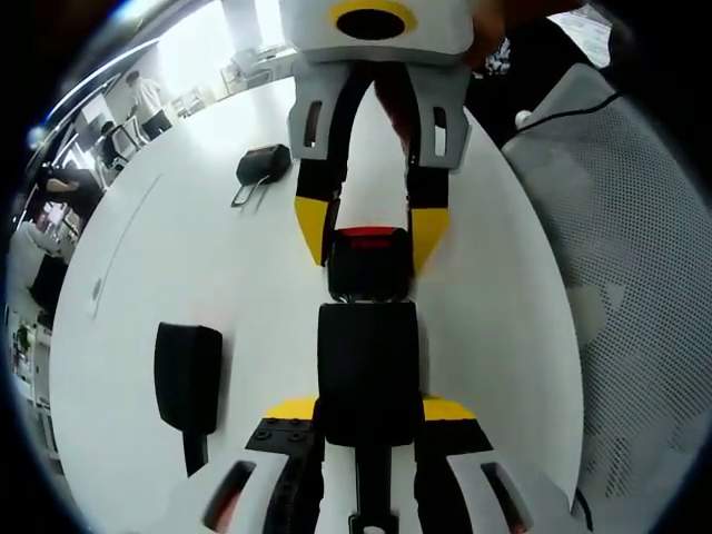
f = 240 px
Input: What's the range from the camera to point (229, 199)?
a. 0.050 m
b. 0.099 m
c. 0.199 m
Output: c.
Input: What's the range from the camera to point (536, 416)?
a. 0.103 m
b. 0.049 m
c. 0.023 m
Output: a.
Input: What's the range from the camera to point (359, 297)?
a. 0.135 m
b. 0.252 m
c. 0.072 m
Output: a.
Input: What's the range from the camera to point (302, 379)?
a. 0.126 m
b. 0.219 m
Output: a.
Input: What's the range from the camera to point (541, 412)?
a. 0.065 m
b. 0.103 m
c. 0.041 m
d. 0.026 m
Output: b.
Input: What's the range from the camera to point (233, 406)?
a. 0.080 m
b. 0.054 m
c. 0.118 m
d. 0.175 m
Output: c.
